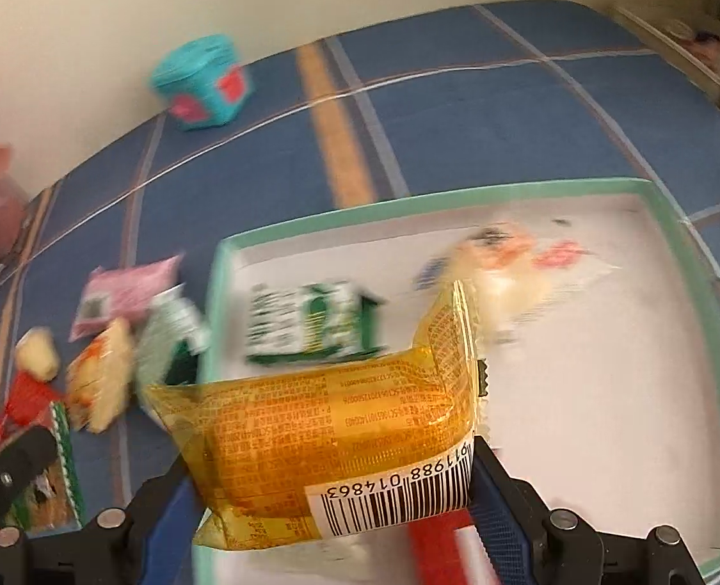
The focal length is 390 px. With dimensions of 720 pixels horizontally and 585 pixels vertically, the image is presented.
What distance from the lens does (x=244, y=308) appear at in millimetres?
250

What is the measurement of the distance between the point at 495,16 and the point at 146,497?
553mm

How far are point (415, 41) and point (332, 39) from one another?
111 mm

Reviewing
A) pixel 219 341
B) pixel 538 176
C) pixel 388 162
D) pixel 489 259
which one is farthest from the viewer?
pixel 388 162

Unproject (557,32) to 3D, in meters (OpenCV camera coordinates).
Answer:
(0.238, -0.315, 0.351)

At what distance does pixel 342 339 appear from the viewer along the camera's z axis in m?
0.198

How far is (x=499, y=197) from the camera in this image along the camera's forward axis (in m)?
0.225

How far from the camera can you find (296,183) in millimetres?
298

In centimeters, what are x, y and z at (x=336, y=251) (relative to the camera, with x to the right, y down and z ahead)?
(-1.5, -2.6, 25.5)

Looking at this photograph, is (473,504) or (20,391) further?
(20,391)

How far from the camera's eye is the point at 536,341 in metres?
0.201

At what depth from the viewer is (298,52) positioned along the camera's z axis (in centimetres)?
42.3

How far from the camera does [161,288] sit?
0.257 m

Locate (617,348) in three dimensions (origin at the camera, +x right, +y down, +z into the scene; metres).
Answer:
(0.146, 0.027, 0.187)

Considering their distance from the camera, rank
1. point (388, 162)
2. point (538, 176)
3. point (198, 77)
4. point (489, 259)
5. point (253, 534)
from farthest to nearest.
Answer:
point (198, 77)
point (388, 162)
point (538, 176)
point (489, 259)
point (253, 534)

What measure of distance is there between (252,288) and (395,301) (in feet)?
0.315

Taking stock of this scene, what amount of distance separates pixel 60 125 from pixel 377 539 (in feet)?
1.998

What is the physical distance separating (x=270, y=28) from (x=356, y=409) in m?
0.489

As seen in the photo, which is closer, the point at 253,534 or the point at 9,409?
the point at 253,534

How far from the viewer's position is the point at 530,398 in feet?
0.613

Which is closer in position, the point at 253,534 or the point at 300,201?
the point at 253,534

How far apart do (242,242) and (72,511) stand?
19.0 cm

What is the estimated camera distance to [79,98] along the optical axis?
384 mm
